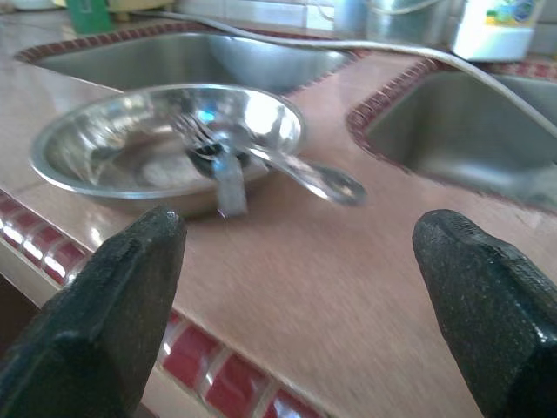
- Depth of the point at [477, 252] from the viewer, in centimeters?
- 7.4cm.
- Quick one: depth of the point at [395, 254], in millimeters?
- 154mm.
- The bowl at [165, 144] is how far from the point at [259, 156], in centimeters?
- 9.5cm.
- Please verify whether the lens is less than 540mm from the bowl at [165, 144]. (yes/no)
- Yes.
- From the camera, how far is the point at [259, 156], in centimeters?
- 17.3cm.
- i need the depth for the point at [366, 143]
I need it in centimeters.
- 24.8cm.
